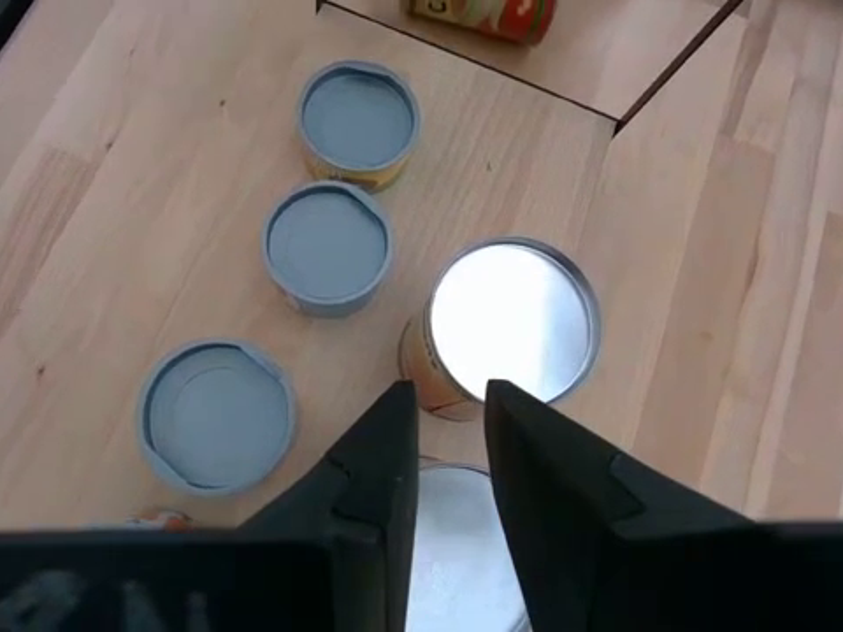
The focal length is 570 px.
how far forward must the claw go to be level with the can at (503, 325)
Answer: approx. 10.5 cm
With respect to the gripper, is the can at (503, 325) located on the left or on the right?
Answer: right
